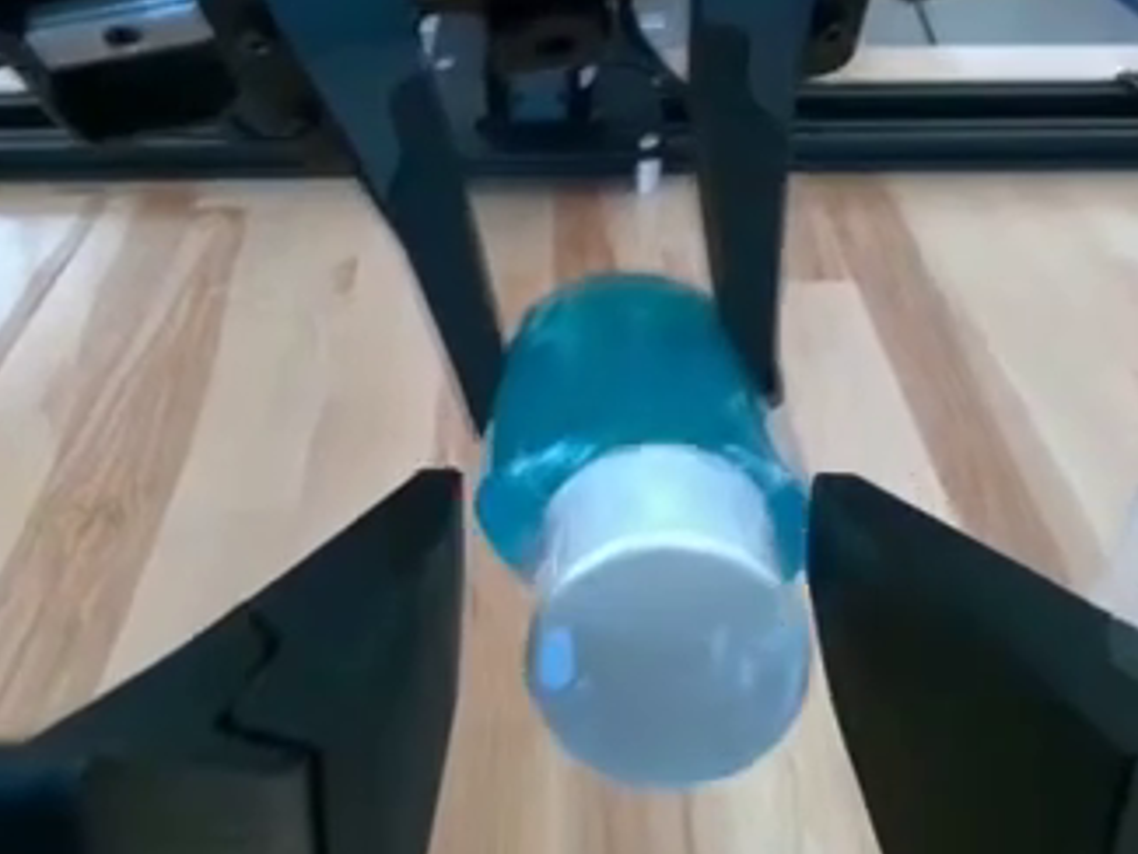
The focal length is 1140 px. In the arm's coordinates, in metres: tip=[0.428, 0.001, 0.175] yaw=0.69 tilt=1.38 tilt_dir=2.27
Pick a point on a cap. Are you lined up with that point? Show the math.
Cap: at (660, 617)
Going straight down, the gripper lands at: (639, 514)
Offset right in the picture ≈ -0.001 m
Offset up in the picture ≈ -0.021 m
Picture right, in the arm's axes = (cos(yaw), sin(yaw)) = (cos(0.69), sin(0.69)) = (0.771, 0.637)
Picture up, in the arm's axes = (-sin(yaw), cos(yaw)) = (-0.637, 0.771)
Move = offset right × picture right + offset up × picture up = -0.001 × (0.771, 0.637) + (-0.021) × (-0.637, 0.771) = (0.013, -0.017) m
New position = tip + move = (0.428, 0.001) + (0.013, -0.017) = (0.441, -0.016) m
Length of the move = √(0.013² + (-0.017)²) = 0.021 m
Lined up (within 0.02 m)? 0.021 ≥ 0.02, so no
